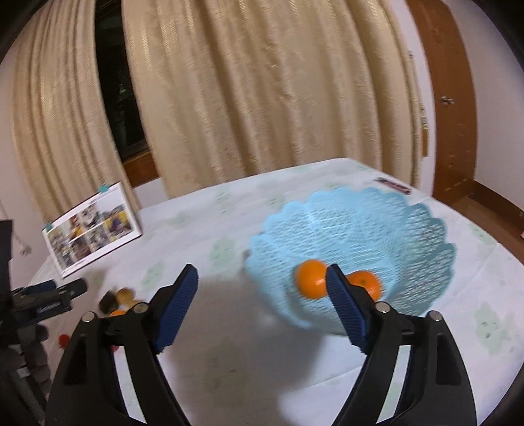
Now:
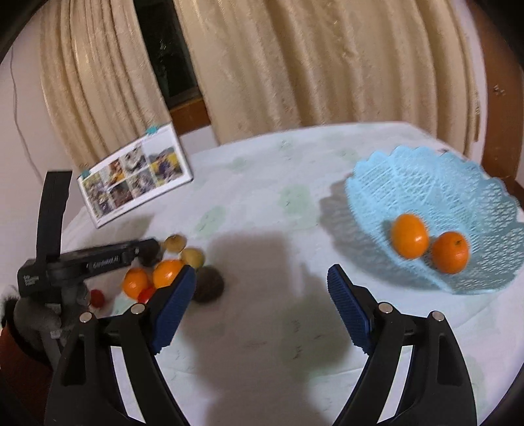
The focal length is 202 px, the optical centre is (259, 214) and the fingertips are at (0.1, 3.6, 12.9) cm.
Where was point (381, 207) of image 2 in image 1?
[295, 254]
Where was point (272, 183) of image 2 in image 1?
[206, 237]
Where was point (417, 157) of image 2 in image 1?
[335, 198]
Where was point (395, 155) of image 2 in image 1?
[311, 201]
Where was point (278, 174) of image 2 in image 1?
[212, 228]
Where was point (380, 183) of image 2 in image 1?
[296, 231]
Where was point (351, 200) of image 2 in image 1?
[258, 255]
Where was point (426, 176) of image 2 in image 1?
[347, 215]
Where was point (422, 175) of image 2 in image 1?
[342, 215]
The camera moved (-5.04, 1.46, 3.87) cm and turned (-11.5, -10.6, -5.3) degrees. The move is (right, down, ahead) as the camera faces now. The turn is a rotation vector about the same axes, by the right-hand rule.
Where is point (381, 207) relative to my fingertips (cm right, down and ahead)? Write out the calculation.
Match in image 1: (295, 254)
Lens distortion: too large to triangulate
Depth ~ 19.8 cm
Right of the camera ~ 13.8 cm
Down from the camera ~ -0.8 cm
From the fingertips = (right, down, depth) - fingertips = (13.8, -0.8, 19.8) - (0.1, 3.6, 12.9) = (13.7, -4.4, 6.9) cm
Would the fingertips close on that exact spot? no
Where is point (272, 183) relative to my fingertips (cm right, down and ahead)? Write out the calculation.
Match in image 1: (206, 237)
Lens distortion: too large to triangulate
Depth ~ 32.4 cm
Right of the camera = (x - centre x) * depth / focal length = (272 - 259) * 32.4 / 202 = 2.1 cm
Down from the camera = (y - centre y) * depth / focal length = (183 - 214) * 32.4 / 202 = -5.0 cm
From the fingertips = (right, down, depth) - fingertips = (2.1, -5.0, 32.4) - (0.1, 3.6, 12.9) = (2.0, -8.6, 19.5) cm
Would the fingertips close on that exact spot? no
